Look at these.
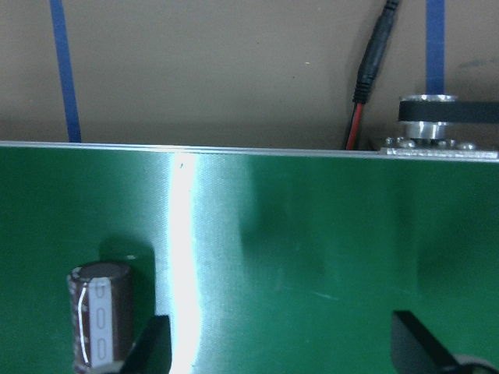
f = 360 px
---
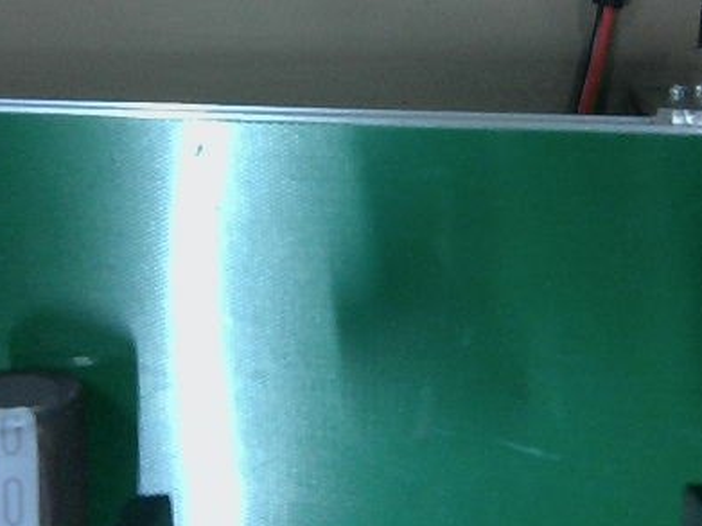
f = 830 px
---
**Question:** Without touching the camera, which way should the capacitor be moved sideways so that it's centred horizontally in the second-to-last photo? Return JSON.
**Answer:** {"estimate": "right"}

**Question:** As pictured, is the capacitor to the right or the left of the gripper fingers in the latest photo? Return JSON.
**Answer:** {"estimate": "left"}

